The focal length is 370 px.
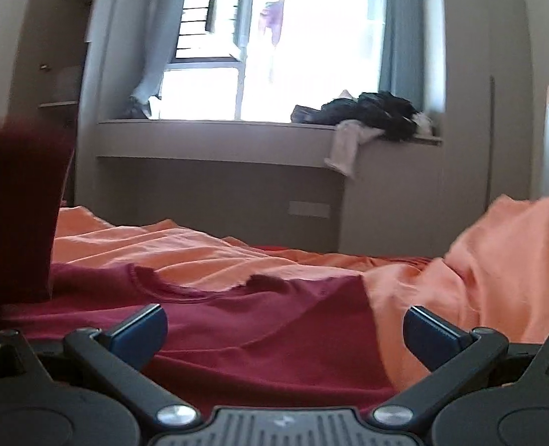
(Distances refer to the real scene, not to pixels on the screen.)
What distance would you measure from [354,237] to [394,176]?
0.356 meters

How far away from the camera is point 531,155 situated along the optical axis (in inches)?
62.36

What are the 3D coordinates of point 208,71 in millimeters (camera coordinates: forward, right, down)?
(2441, -473, -1073)

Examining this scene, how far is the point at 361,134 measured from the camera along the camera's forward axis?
5.424 ft

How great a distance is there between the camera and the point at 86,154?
1793 millimetres

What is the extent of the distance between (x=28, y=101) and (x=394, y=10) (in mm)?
2383

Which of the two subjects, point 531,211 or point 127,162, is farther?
point 127,162

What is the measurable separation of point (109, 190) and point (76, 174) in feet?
1.171

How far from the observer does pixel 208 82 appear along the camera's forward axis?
2455 millimetres

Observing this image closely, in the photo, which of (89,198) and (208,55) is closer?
(89,198)

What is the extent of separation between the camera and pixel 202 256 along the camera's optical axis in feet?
2.072

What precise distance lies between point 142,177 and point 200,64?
0.882 m

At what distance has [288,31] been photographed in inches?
99.31

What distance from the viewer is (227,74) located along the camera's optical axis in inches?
95.66

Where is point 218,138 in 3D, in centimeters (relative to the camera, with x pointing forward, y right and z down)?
(181.2, -28.0, -42.4)

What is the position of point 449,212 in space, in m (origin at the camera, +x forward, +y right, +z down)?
(1.692, 0.867, -0.052)

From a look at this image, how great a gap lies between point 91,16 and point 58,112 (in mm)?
765

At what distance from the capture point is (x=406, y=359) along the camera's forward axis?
0.277 m

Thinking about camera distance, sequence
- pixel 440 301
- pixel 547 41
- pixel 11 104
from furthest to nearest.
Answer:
1. pixel 11 104
2. pixel 547 41
3. pixel 440 301

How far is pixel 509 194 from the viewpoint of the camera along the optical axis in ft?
5.350

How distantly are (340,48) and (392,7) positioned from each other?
0.535m

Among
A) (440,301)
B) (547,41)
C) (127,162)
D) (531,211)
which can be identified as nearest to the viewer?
(440,301)

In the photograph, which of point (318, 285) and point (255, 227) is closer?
point (318, 285)
